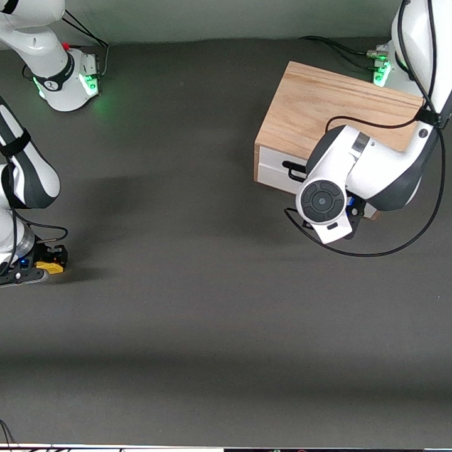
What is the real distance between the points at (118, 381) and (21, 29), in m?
0.91
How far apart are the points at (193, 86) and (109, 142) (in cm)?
31.0
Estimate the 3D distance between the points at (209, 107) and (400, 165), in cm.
72.4
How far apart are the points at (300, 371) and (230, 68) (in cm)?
91.5
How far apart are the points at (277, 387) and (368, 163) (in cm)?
58.4
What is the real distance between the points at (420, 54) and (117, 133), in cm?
88.2
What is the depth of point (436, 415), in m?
0.93
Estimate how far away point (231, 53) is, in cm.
130.6
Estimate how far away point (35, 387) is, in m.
0.99
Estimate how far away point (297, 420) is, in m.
0.94
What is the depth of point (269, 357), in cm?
99.3
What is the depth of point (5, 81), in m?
1.32
